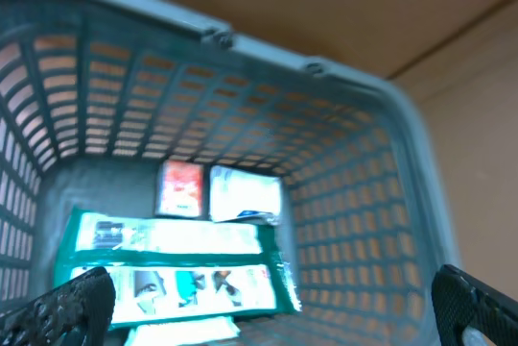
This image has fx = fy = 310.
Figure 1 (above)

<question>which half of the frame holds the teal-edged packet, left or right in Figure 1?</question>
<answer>Left.</answer>
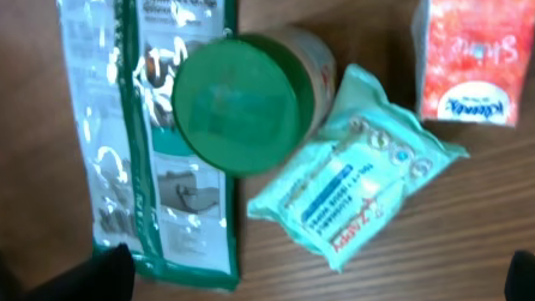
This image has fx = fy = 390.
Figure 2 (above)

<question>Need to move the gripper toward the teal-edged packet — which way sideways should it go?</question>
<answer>Right.</answer>
